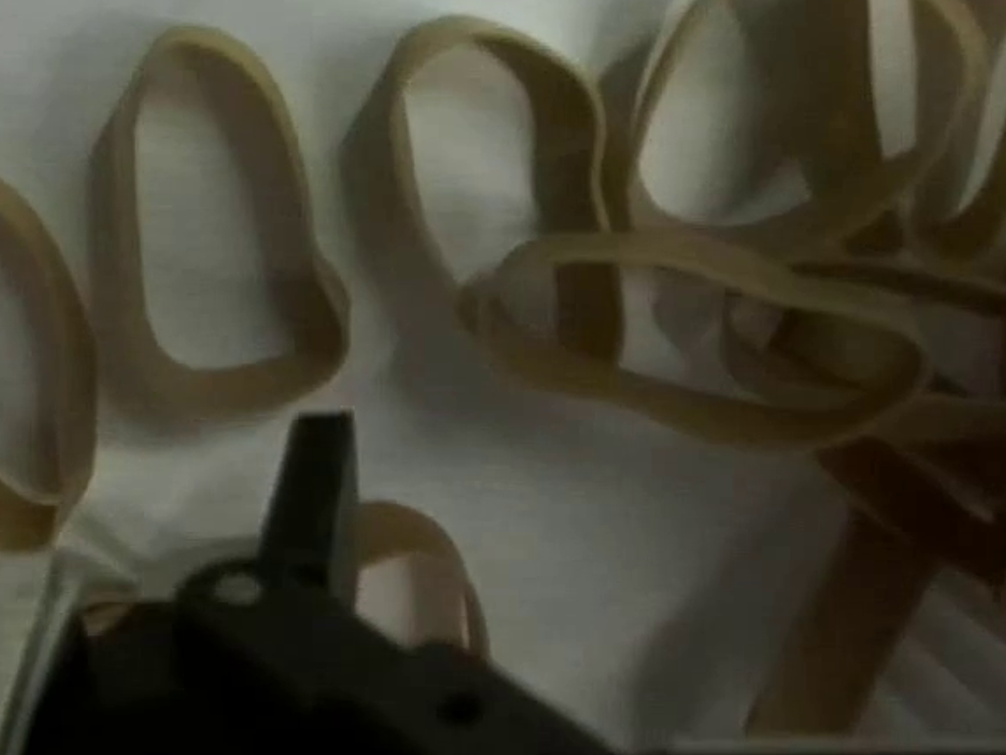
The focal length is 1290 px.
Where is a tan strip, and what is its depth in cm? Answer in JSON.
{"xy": [179, 394], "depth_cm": 18.2}
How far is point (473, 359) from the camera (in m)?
0.18
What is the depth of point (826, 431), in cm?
17.4
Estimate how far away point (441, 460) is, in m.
0.19
